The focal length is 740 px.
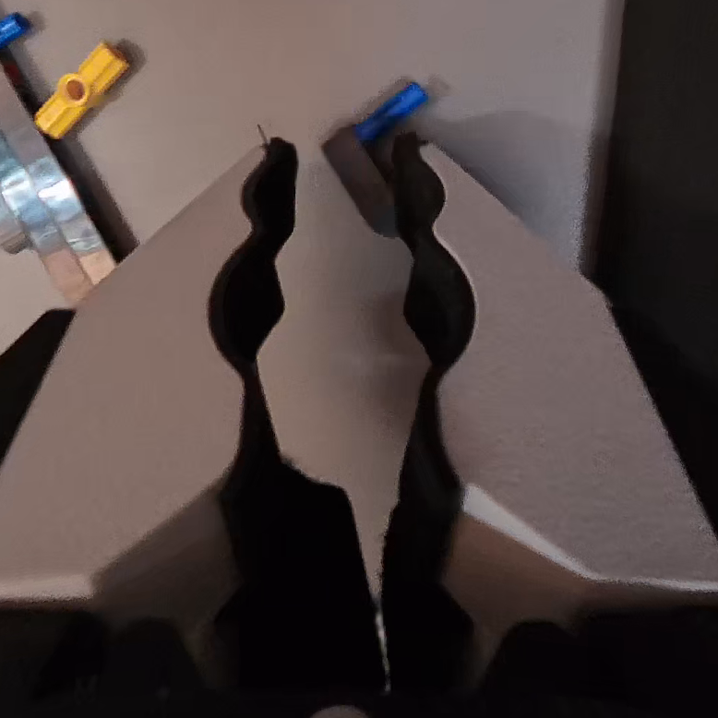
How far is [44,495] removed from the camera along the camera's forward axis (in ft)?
0.245

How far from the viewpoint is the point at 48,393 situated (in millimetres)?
84

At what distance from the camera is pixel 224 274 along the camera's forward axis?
3.94 inches

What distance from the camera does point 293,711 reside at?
57 mm

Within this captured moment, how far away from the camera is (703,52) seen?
12.4 cm

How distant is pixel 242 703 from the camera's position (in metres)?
0.057
